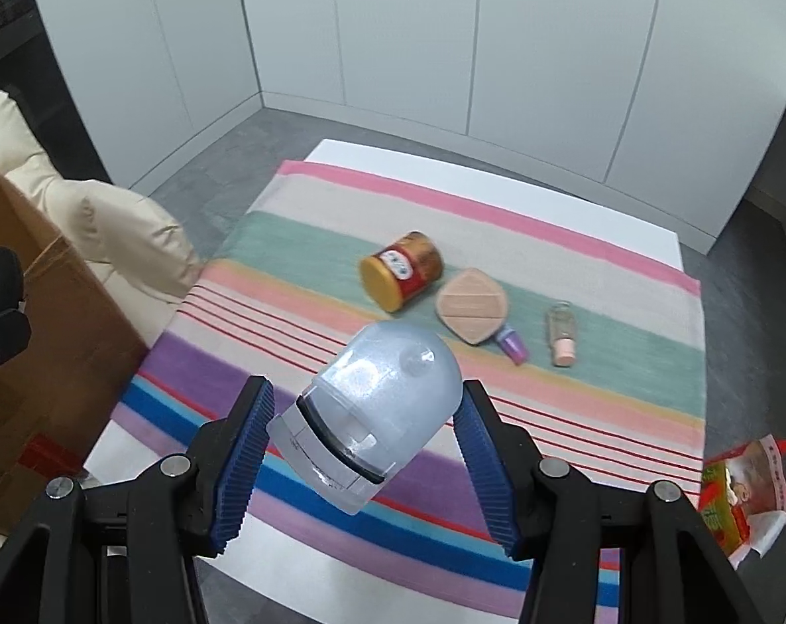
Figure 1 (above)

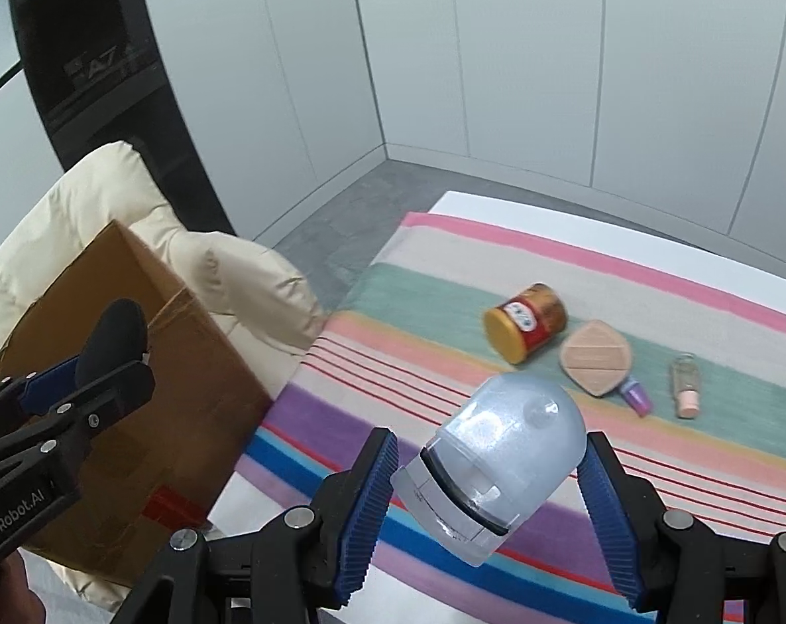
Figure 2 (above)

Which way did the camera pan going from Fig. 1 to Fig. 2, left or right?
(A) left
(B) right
(A)
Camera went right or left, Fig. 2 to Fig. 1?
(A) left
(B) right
(B)
